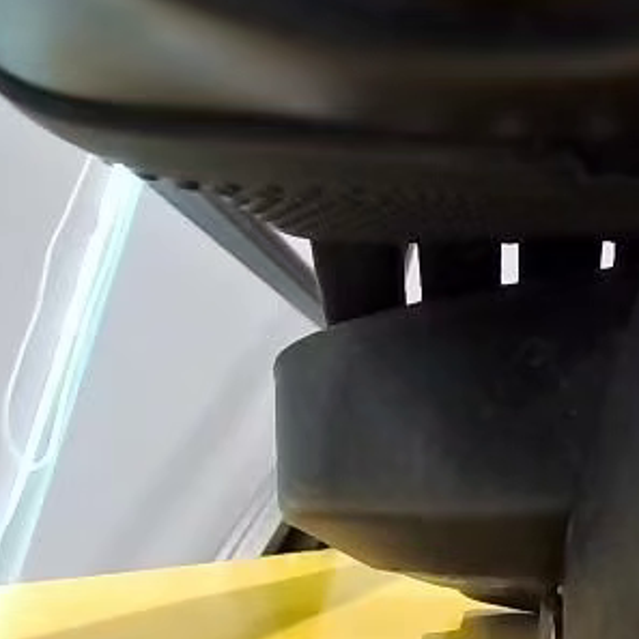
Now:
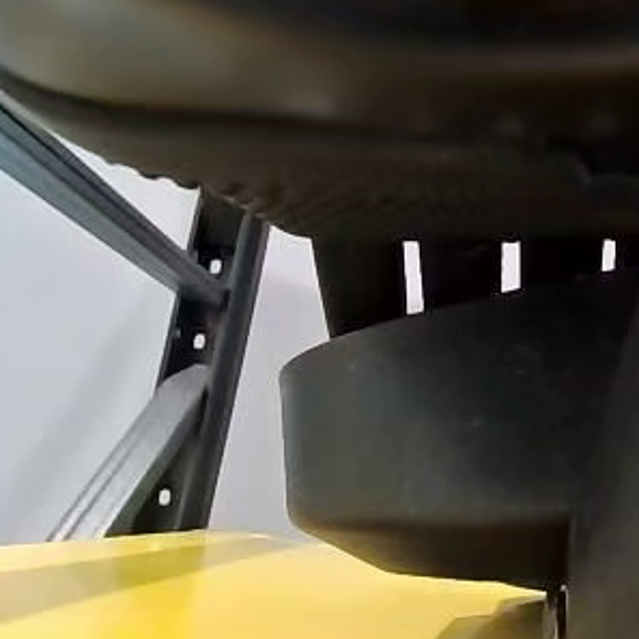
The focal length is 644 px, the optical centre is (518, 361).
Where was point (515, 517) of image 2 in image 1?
on the gripper
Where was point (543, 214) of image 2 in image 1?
on the gripper
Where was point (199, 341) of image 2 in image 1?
hidden
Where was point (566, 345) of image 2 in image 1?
on the gripper
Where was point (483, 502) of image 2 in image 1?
on the gripper
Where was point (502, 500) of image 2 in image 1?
on the gripper
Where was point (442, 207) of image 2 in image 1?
on the gripper
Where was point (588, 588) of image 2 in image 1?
on the gripper
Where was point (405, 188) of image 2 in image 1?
on the gripper
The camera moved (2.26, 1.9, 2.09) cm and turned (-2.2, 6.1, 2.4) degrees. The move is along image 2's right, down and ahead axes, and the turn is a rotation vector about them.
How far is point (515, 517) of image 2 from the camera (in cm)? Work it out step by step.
Match in image 1: it moves with the camera, so can't triangulate
Depth ≈ 8.3 cm
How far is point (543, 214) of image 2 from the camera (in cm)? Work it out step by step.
Match in image 1: it moves with the camera, so can't triangulate
Depth ≈ 7.0 cm
